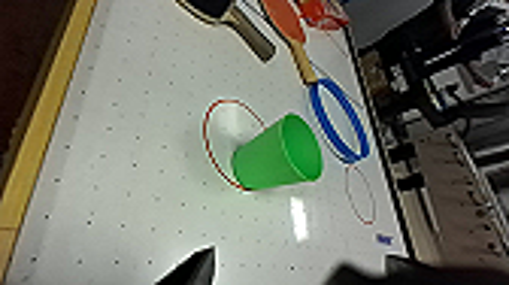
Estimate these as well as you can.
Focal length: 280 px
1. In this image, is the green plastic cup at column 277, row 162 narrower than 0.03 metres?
No
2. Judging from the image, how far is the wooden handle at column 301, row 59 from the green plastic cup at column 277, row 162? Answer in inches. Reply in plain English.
distance from the wooden handle at column 301, row 59 to the green plastic cup at column 277, row 162 is roughly 13.8 inches
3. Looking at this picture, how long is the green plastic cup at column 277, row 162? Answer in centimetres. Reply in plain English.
Measured end to end, the green plastic cup at column 277, row 162 is approximately 9.9 centimetres.
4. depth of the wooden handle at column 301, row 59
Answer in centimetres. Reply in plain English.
The wooden handle at column 301, row 59 lies at roughly 56.1 centimetres from the camera.
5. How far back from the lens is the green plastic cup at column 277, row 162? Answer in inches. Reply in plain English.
The distance between the lens and the green plastic cup at column 277, row 162 is 10.9 inches.
